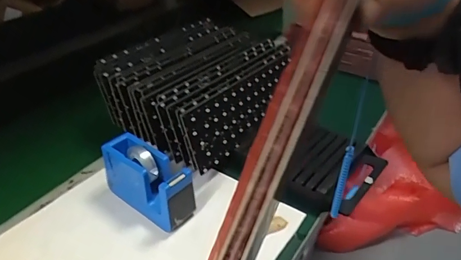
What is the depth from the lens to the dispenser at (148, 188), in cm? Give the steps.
Edge pixels: (102, 145), (193, 213)
Physical size parallel to the image plane: about 14.8 cm
Apparent size = sqrt((193 - 102)^2 + (213 - 145)^2) = 114 px
Focal length: about 390 px
Distance = focal length * physical size / apparent size = 390 * 14.8 / 114 = 50.6 cm
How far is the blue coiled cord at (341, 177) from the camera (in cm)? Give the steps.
Edge pixels: (351, 145), (332, 217)
Physical size parallel to the image plane: about 9.0 cm
Apparent size = sqrt((351 - 332)^2 + (217 - 145)^2) = 74 px
Distance = focal length * physical size / apparent size = 390 * 9.0 / 74 = 47.4 cm
